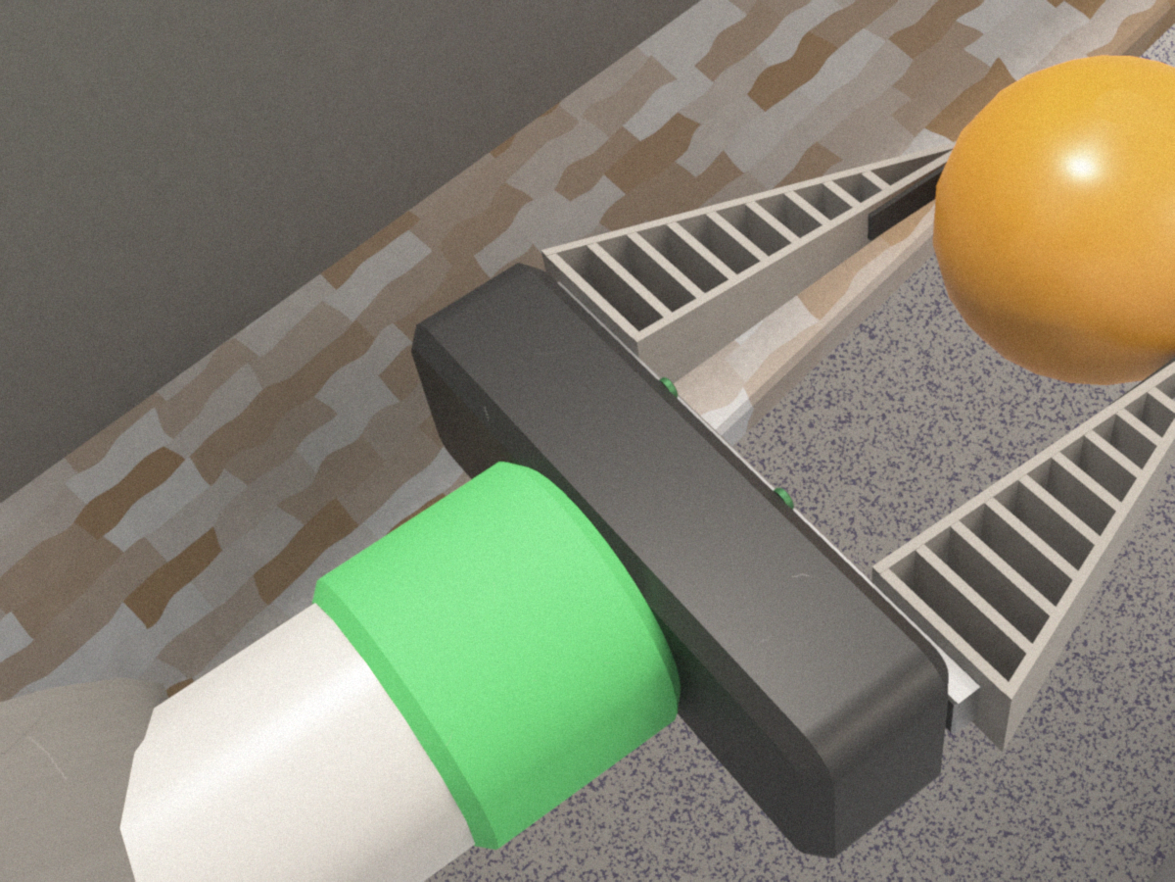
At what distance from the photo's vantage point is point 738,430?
0.46m

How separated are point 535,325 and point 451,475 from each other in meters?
0.12

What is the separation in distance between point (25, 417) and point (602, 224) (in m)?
0.16

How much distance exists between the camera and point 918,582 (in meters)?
0.30

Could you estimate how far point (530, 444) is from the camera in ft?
0.99

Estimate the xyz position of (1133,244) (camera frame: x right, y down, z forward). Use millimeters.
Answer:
(102, -37, 305)

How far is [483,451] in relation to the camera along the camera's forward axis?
12.71 inches

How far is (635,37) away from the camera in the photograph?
0.47 meters

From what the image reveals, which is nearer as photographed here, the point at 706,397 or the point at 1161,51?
the point at 706,397

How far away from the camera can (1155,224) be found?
1.000 ft

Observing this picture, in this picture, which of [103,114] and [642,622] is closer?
[642,622]

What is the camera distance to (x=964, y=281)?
32.9 cm

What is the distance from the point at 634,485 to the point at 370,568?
0.05 metres

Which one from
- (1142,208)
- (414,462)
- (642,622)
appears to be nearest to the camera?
(642,622)

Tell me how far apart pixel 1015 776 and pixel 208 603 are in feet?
2.54

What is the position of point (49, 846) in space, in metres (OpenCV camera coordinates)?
(-0.083, 0.062, 0.252)

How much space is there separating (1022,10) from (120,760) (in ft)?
1.13

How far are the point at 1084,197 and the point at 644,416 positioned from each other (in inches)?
3.65

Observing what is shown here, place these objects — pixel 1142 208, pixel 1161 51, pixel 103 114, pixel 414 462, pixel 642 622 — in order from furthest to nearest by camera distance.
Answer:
pixel 1161 51
pixel 414 462
pixel 103 114
pixel 1142 208
pixel 642 622

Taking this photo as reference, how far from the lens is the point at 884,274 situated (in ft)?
1.49

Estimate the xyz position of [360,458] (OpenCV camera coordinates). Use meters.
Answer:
(-0.060, 0.005, 0.435)

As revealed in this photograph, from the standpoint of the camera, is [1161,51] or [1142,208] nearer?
[1142,208]

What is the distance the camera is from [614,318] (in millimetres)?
332
